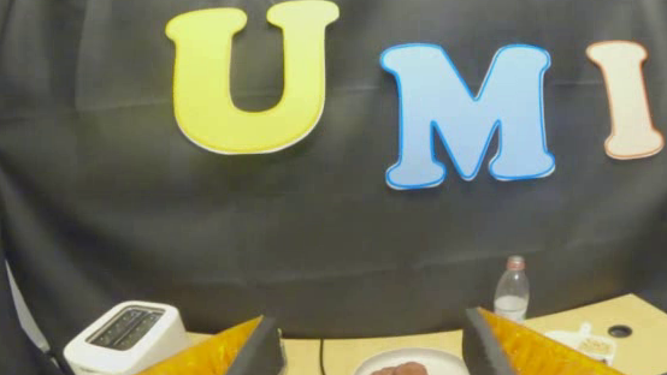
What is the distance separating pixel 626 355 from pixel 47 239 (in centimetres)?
126.7

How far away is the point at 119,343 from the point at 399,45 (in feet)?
2.60

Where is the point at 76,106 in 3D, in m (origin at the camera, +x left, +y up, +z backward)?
(0.578, 0.185, -0.700)

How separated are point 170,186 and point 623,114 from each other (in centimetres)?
100.5

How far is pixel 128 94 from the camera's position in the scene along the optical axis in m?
0.70

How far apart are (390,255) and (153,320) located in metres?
0.47

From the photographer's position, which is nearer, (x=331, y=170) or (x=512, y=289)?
(x=512, y=289)

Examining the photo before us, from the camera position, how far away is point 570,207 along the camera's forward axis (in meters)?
0.71

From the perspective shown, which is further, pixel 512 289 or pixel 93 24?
pixel 93 24

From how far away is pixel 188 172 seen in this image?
2.377 feet

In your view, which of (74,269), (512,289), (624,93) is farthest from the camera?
(74,269)

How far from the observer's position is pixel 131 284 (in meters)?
0.77

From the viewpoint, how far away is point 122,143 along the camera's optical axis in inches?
28.08

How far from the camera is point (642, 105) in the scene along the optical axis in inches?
26.53

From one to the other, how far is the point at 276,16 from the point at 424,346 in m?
0.81

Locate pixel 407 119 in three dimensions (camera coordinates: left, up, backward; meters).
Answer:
(-0.141, 0.147, -0.715)

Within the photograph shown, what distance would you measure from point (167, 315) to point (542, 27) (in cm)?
99.5

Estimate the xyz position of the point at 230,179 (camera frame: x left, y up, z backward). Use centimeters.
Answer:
(20.0, 1.4, -72.9)

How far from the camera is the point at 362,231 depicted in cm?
74.7

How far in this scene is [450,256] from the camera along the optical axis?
751 mm

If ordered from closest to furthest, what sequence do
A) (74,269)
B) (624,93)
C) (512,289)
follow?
(512,289) < (624,93) < (74,269)

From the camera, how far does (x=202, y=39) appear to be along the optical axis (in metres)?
0.70
